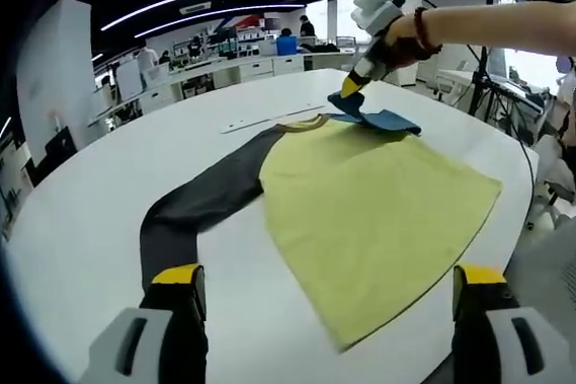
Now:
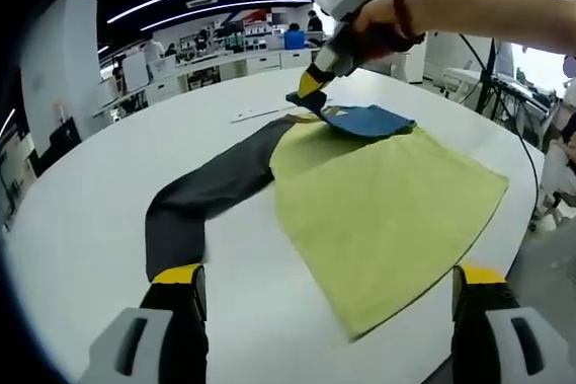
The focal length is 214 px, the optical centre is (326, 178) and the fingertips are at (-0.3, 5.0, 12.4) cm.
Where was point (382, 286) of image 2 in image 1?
[372, 295]
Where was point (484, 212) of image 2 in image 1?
[476, 217]
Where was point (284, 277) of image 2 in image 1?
[274, 290]
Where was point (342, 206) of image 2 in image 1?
[334, 216]
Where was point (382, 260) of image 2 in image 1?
[373, 270]
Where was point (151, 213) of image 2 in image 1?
[145, 227]
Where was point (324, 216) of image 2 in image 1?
[314, 227]
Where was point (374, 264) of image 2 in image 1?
[364, 274]
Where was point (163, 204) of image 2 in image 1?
[157, 217]
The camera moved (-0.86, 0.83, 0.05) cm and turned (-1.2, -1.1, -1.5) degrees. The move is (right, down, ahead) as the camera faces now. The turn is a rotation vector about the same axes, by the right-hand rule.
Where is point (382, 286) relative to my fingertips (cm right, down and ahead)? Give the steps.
Same point in image 1: (372, 295)
Lens distortion: too large to triangulate
Depth ≈ 17.5 cm
Right of the camera ≈ 5.1 cm
Down from the camera ≈ 10.0 cm
Offset = (right, down, depth) - fingertips = (5.1, 10.0, 17.5) - (-0.3, 5.0, 12.4) = (5.4, 5.0, 5.1) cm
Would the fingertips close on that exact spot? no
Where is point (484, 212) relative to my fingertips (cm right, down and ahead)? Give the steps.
Same point in image 1: (476, 217)
Lens distortion: too large to triangulate
Depth ≈ 24.2 cm
Right of the camera ≈ 22.5 cm
Down from the camera ≈ 4.8 cm
Offset = (right, down, depth) - fingertips = (22.5, 4.8, 24.2) - (-0.3, 5.0, 12.4) = (22.8, -0.2, 11.8) cm
Would the fingertips close on that exact spot? no
